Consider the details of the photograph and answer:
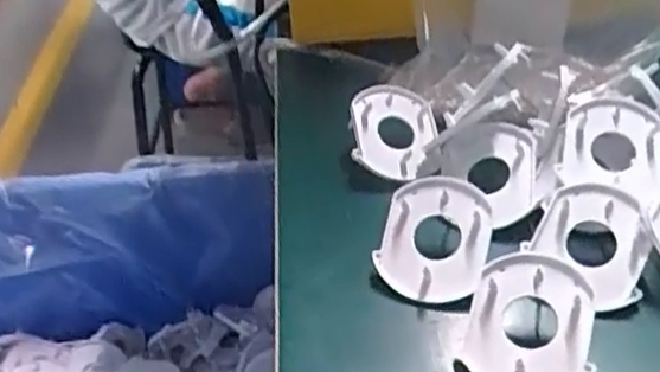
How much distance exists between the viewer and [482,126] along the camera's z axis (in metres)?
0.48

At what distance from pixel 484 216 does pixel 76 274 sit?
53.2 centimetres

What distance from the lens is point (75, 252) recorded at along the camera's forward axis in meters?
0.81

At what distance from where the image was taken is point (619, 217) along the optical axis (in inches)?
16.51

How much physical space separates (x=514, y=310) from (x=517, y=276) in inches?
1.13

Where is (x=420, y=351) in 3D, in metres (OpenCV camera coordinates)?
(0.045, 0.083, 0.389)

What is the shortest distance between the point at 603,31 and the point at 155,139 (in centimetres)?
120.9

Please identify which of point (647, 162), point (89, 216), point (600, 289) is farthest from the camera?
point (89, 216)

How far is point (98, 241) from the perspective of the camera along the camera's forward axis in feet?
2.62

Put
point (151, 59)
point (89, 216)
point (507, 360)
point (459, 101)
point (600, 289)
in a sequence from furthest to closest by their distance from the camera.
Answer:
point (151, 59) → point (89, 216) → point (459, 101) → point (600, 289) → point (507, 360)

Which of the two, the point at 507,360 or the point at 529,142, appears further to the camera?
the point at 529,142

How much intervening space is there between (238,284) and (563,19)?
430 mm

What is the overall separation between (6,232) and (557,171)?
566 millimetres

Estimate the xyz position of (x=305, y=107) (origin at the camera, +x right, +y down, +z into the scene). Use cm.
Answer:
(-2.3, -7.2, 71.1)

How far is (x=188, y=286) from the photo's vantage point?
0.83m

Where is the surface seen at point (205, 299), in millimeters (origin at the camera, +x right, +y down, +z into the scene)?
(-134, 122, 842)

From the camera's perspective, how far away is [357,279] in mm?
425

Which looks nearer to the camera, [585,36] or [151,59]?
[585,36]

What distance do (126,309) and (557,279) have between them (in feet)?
1.90

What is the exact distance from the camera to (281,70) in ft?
2.26

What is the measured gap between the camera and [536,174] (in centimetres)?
46.8

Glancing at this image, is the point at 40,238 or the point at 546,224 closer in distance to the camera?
the point at 546,224

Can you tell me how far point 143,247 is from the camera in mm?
805
